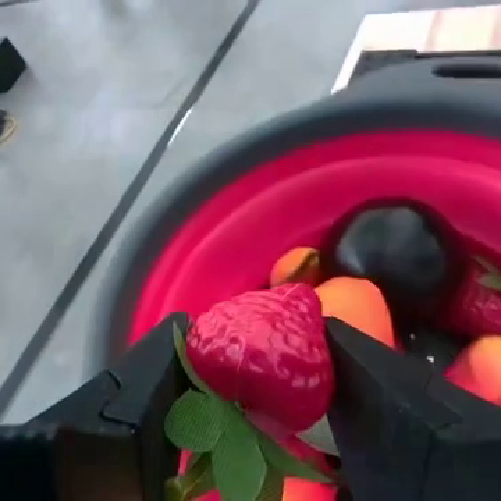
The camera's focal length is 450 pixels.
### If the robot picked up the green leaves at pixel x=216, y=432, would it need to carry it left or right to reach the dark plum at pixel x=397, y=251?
right

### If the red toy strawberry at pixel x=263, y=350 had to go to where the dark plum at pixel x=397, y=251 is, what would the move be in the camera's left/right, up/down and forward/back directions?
right: 6.1 cm, then up: 1.9 cm, then forward: 8.7 cm

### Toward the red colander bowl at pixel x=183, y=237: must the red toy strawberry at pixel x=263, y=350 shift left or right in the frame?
left

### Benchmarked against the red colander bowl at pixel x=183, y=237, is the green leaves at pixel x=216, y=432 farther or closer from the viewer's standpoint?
closer

